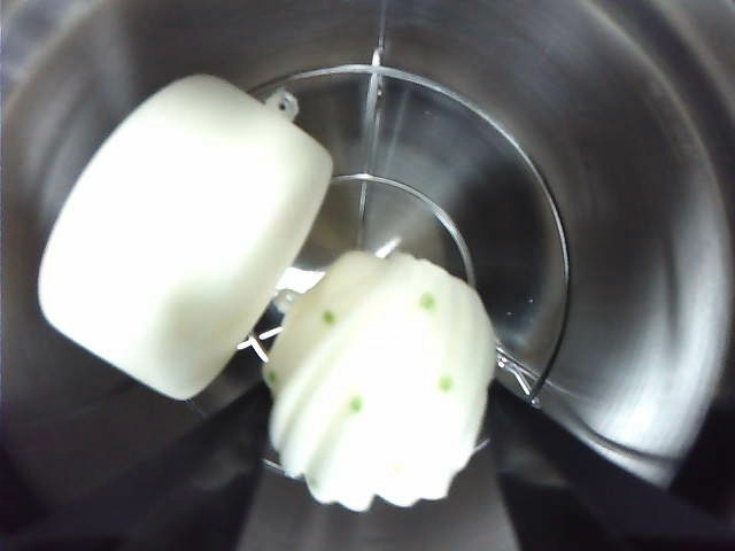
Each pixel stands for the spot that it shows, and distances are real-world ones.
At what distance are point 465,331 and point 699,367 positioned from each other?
0.07 meters

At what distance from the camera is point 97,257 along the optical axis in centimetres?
8.8

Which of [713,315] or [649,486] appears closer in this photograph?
[649,486]

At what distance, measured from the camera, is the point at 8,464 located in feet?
0.36

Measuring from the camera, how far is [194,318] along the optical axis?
9.3 centimetres

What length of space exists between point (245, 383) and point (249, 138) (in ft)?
0.28

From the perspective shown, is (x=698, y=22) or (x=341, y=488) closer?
(x=341, y=488)

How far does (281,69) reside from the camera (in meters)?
0.15

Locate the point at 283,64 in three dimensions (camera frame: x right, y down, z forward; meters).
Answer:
(-0.027, -0.061, 0.152)

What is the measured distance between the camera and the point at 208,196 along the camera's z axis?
0.296 feet

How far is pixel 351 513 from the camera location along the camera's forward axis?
165 millimetres

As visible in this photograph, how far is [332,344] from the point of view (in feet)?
0.35

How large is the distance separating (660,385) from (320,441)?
90 millimetres

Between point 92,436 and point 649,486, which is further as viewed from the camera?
point 92,436

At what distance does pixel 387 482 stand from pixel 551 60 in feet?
0.39

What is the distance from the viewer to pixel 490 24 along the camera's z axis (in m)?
0.14

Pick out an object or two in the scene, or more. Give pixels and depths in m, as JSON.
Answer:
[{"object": "smooth cream bun", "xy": [184, 231], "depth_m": 0.089}]

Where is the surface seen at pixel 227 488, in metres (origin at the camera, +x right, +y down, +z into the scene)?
(-0.027, 0.040, 0.096)
